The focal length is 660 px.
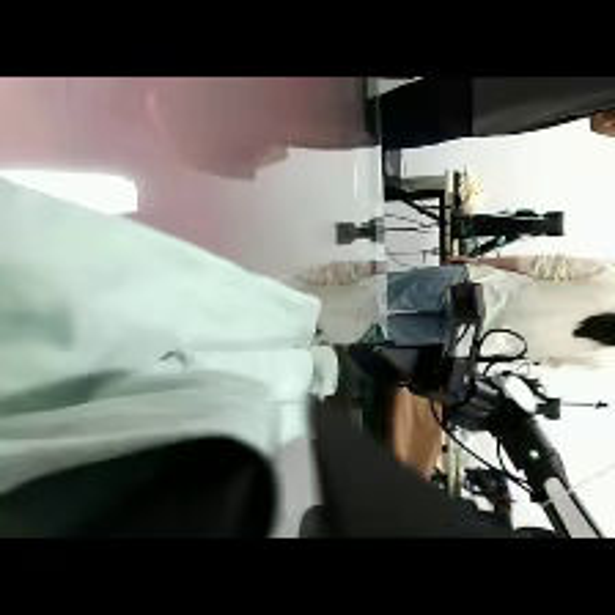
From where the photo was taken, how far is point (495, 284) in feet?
7.55

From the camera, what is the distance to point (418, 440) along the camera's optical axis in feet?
3.51

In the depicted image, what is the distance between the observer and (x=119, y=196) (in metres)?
0.38

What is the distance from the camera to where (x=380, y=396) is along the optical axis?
1012 millimetres

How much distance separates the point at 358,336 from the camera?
0.97 m

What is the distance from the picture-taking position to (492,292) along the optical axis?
7.548 ft

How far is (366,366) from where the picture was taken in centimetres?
99.6

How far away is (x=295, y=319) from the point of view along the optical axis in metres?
0.66

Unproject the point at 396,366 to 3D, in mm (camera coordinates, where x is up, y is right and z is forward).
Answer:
(-72, 163, 977)

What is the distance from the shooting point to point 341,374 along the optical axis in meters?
0.89
